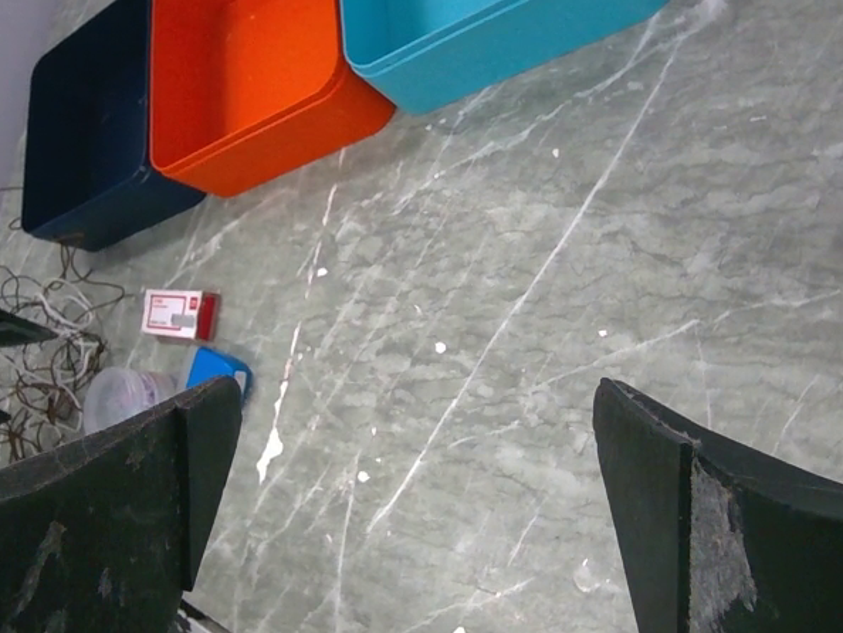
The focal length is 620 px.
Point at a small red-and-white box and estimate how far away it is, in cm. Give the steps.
Position in the image: (179, 310)
Endpoints: (177, 336), (182, 291)
Size in the image = √((182 - 177)² + (336 - 291)²) = 45 px
Real size ≈ 3.5 cm
Distance = focal length · real size / size in the image = 620 · 3.5 / 45 = 48.2 cm
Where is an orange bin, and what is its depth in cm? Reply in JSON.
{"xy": [239, 33], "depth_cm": 52.1}
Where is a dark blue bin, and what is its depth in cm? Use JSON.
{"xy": [95, 144], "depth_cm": 61.3}
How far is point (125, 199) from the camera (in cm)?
49.0
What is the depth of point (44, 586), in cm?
7.6
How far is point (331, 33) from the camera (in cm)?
46.2
